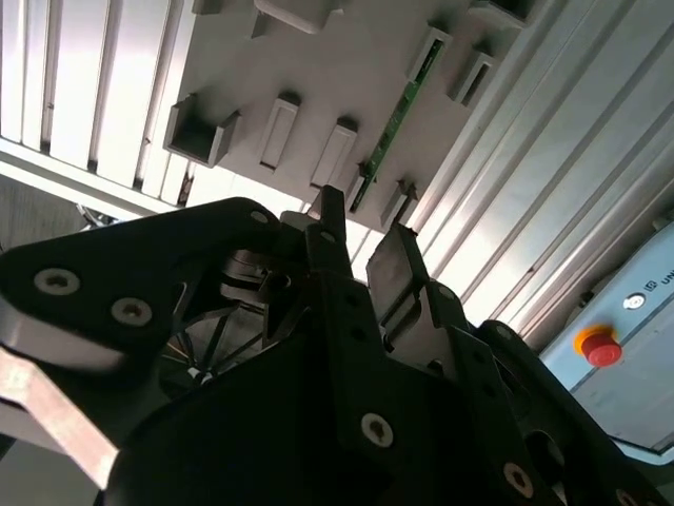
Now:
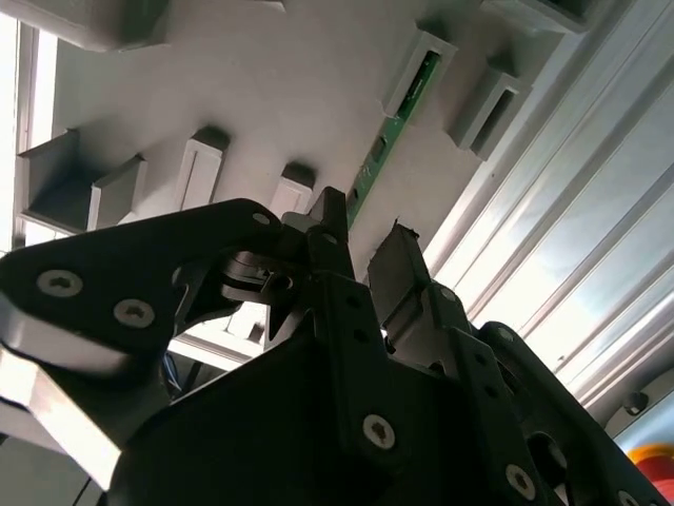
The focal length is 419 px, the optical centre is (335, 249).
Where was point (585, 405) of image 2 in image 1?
[551, 308]
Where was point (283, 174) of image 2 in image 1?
[337, 123]
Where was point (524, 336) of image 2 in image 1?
[504, 250]
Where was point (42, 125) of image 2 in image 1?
[169, 92]
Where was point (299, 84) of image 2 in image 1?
[350, 62]
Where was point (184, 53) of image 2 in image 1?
[276, 41]
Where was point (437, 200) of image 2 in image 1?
[440, 143]
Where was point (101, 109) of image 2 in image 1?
[215, 79]
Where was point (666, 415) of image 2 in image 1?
[603, 302]
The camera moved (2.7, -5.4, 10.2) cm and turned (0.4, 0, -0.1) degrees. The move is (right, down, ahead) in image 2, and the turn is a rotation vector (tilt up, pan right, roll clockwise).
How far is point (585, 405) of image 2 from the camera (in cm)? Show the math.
Match in image 1: (551, 308)
Lens distortion: small
With the camera's turn undone = (551, 308) rotated by (-0.4, 0, 0.1) degrees = (551, 311)
Disparity in y = 311 - 405 = -94 px
Pixels from centre = 311 - 249 = 62 px
Depth = (focal length × move down - pixels from centre × move ahead) / disparity = (419 × (-5.4) - 62 × 10.2) / (-94) = (-2262.6 - 632.4) / (-94) = -2895 / (-94) = 30.8 cm
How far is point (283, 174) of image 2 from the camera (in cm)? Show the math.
Match in image 1: (337, 123)
Lens distortion: small
With the camera's turn undone = (337, 123) rotated by (-0.4, 0, 0.1) degrees = (337, 126)
Disparity in x = 337 - 283 = 54 px
Pixels from centre = 337 - 335 = 2 px
Depth = (focal length × move right - pixels from centre × move ahead) / disparity = (419 × 2.7 - 2 × 10.2) / 54 = (1131.3 - 20.4) / 54 = 1110.9 / 54 = 20.6 cm
